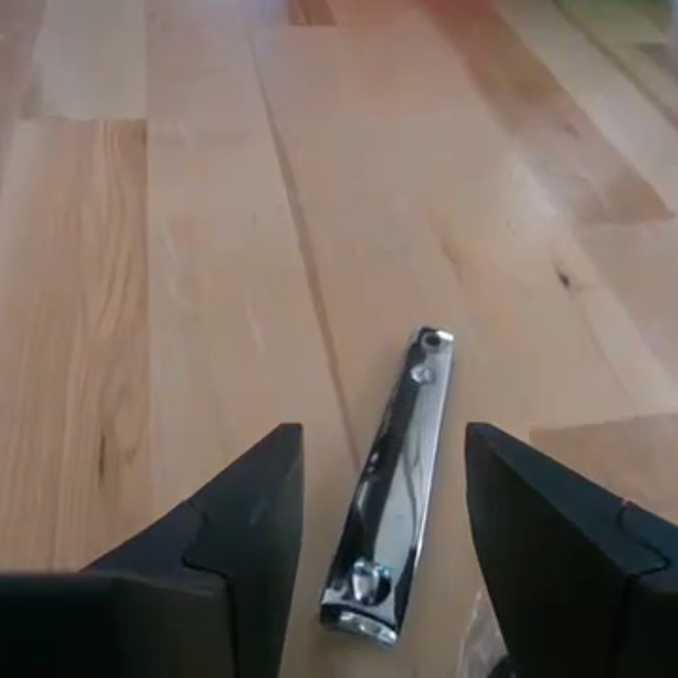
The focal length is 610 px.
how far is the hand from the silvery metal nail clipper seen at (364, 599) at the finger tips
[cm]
2.6 centimeters
